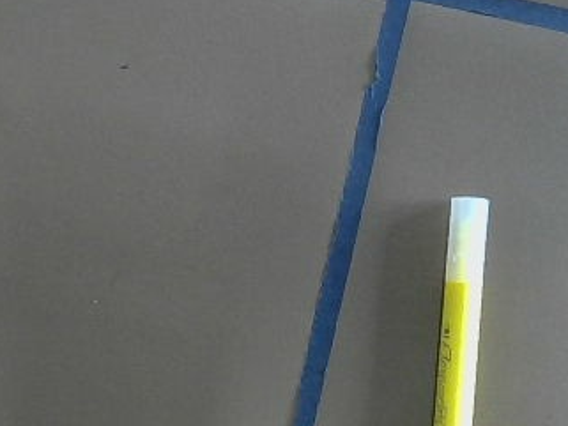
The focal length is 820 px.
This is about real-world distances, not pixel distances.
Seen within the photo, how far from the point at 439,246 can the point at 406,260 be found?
1.6 centimetres

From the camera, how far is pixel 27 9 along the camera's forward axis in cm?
36.6

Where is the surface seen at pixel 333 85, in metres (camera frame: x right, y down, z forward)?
(0.022, -0.055, 0.359)

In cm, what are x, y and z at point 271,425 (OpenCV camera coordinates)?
(-0.5, 9.2, 35.0)

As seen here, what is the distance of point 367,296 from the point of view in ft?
1.155

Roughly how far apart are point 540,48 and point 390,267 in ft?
0.378

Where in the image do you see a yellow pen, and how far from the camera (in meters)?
(455, 356), 0.339 meters

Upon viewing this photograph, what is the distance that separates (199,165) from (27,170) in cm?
7.5

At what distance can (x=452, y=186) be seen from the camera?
0.354m

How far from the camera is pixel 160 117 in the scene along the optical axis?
0.361 m

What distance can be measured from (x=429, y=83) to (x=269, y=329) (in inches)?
5.01

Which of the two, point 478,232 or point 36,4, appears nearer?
point 478,232

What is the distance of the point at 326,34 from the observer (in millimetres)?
361

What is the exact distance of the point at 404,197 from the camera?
0.354m

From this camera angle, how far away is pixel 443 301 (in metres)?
0.350

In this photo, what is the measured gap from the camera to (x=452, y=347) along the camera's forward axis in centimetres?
34.0
